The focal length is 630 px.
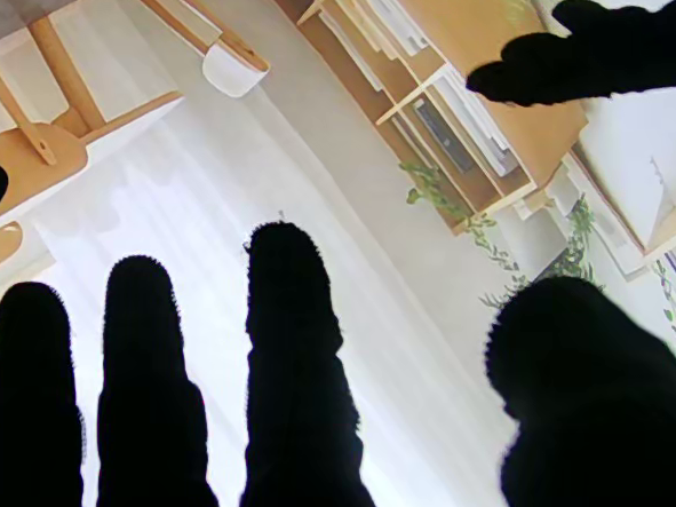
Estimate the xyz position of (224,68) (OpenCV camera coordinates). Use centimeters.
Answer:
(-9.3, -15.3, 50.5)

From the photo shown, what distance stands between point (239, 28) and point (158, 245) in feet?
0.675

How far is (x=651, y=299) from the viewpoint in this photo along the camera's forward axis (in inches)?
28.65

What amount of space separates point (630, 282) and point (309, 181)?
362 mm

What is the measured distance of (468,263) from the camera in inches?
22.45

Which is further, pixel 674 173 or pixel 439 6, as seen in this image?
pixel 674 173

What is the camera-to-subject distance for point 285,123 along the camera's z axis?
517mm

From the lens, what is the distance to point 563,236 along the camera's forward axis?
2.107 feet

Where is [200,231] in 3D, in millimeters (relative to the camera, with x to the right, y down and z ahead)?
(-103, -16, 464)

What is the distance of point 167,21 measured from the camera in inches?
19.33

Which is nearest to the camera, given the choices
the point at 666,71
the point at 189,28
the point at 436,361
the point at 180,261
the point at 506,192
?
the point at 666,71

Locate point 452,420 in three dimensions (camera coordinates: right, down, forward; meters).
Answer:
(0.082, 0.129, 0.532)

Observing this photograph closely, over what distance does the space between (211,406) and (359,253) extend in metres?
0.170

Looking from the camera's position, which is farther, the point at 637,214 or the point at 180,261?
the point at 637,214

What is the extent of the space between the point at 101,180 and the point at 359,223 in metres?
0.211

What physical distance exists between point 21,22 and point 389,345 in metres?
0.376

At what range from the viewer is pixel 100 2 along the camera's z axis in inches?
18.35

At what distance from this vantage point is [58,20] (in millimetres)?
447

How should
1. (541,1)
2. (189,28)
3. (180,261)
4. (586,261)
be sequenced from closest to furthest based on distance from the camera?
(180,261) → (189,28) → (586,261) → (541,1)

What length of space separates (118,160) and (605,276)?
1.538 feet

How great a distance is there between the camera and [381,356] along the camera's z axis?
513 mm

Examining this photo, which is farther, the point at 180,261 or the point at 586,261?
the point at 586,261

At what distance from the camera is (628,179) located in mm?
751
